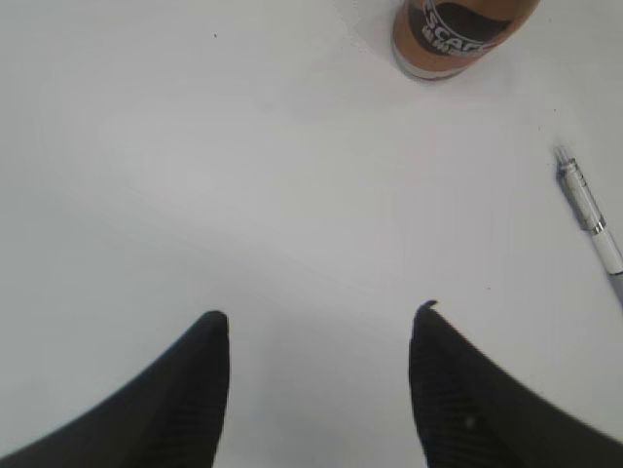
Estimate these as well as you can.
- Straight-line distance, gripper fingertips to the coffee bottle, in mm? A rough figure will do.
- 201 mm.
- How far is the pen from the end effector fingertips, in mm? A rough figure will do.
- 273 mm.
